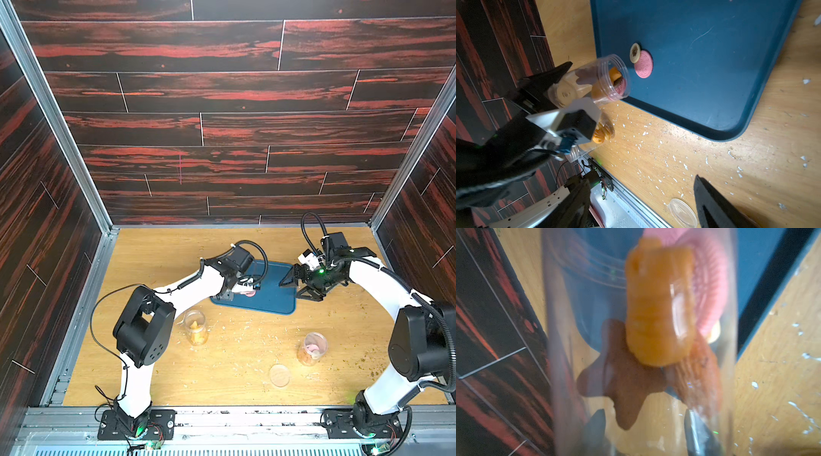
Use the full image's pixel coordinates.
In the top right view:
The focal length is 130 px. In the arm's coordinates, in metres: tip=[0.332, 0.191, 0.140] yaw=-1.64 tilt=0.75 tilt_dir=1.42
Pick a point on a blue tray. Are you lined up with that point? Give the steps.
Blue tray: at (712, 79)
Where the gripper would land if lowered straight down: (704, 122)
Gap right in the picture ≈ -0.001 m
Gap up in the picture ≈ 0.058 m
Picture right, in the arm's axes = (cos(yaw), sin(yaw)) = (cos(-1.64), sin(-1.64)) = (-0.069, -0.998)
Picture up, in the arm's axes = (-sin(yaw), cos(yaw)) = (0.998, -0.069)
Move = gap right × picture right + gap up × picture up = -0.001 × (-0.069, -0.998) + 0.058 × (0.998, -0.069) = (0.058, -0.003) m
New position = tip + move = (0.332, 0.191) + (0.058, -0.003) = (0.390, 0.188) m
Distance to move = √(0.058² + (-0.003)²) = 0.058 m
Lined up (within 0.02 m)? 0.058 ≥ 0.02, so no
